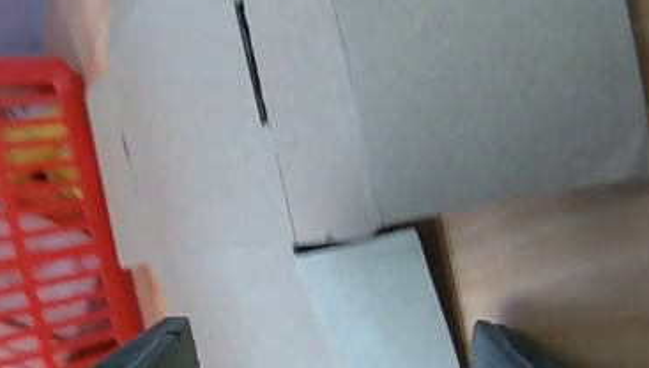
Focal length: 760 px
So which is further, point (30, 246) or point (129, 365)?

point (30, 246)

How far would I have to move to get from point (618, 312) to point (540, 124) in a straight line? Report lengths in cm. A rough figure will do. Digits only.

3

Let me know the depth of point (48, 13). Report lengths in cm. A rough figure will do. Digits only.

62

depth from camera for point (540, 124)
Report lengths in cm. A rough figure will do. Digits only.

12

Now determine: point (517, 245) or point (618, 312), which is farther from the camera?

point (517, 245)

